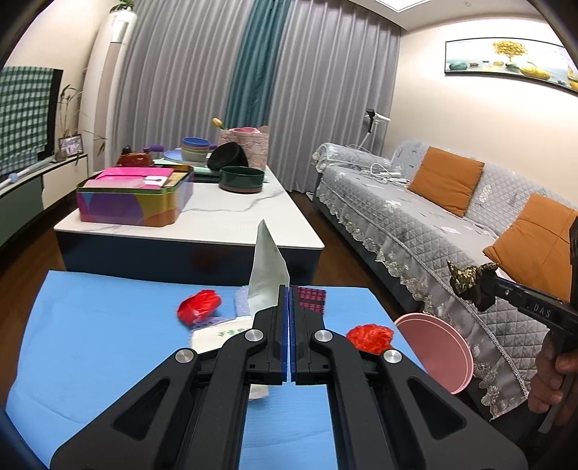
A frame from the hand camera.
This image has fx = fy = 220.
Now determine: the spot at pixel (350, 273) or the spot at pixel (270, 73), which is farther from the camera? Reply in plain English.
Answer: The spot at pixel (270, 73) lies farther out.
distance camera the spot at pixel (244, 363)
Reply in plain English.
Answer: Around 6.3 centimetres.
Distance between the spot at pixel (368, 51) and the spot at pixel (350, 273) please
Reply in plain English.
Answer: The distance is about 235.2 centimetres.
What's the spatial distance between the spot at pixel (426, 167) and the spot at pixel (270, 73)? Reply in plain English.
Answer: Roughly 159.3 centimetres.
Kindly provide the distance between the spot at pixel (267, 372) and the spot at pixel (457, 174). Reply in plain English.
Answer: Estimated: 153.9 centimetres.
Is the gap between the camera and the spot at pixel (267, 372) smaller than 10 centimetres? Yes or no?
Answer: yes
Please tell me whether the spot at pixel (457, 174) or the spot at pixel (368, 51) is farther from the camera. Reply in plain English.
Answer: That would be the spot at pixel (368, 51).
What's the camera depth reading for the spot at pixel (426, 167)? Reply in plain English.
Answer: Around 130.6 centimetres.
